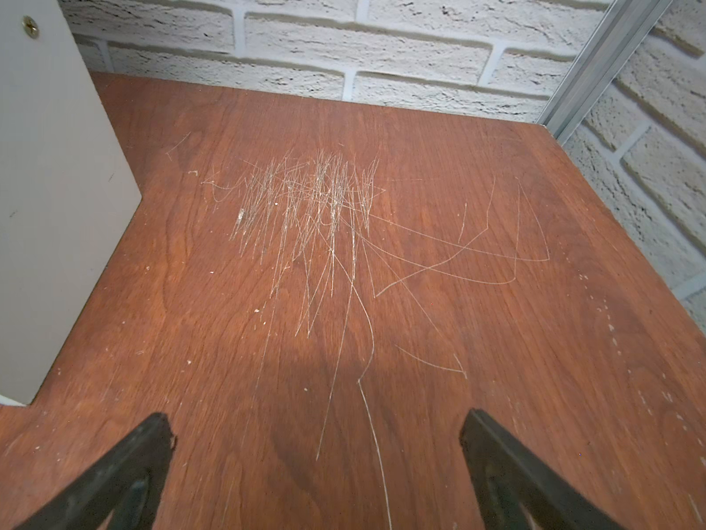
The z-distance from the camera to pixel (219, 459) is 14 centimeters.
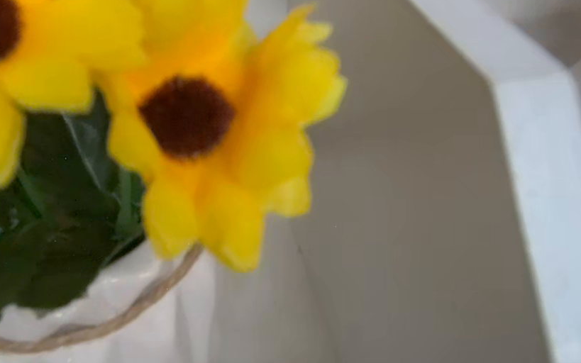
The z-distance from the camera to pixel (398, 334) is 12 centimeters.
